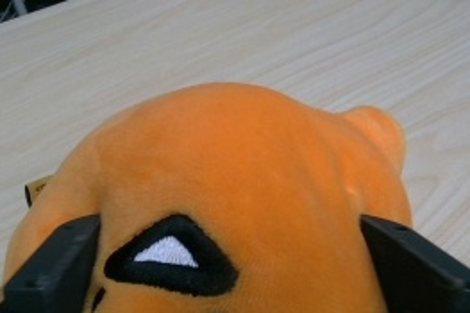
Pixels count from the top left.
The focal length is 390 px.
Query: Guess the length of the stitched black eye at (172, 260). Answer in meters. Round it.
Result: approximately 0.02m
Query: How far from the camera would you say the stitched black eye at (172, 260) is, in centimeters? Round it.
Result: approximately 8cm
